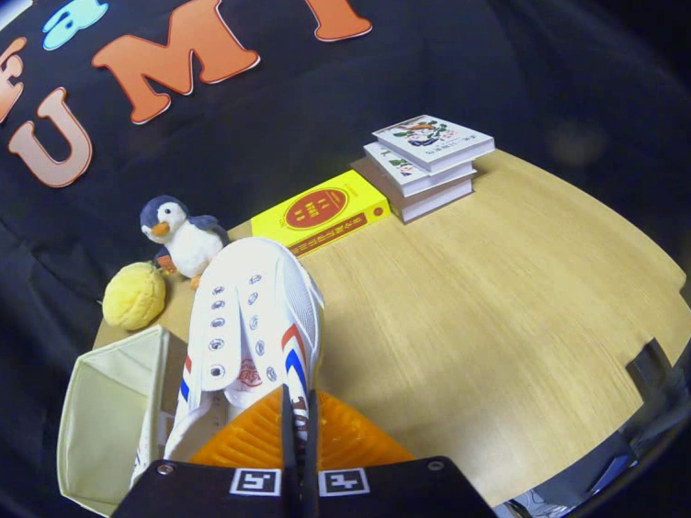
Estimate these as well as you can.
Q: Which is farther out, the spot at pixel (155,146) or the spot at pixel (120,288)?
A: the spot at pixel (155,146)
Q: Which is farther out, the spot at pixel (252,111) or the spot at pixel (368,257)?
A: the spot at pixel (252,111)
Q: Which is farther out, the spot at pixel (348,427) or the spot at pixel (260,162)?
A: the spot at pixel (260,162)
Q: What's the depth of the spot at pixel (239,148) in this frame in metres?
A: 0.695 m
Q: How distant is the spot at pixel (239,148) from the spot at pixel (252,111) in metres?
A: 0.118 m
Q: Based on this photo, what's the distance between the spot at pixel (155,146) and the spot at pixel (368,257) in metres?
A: 0.634 m
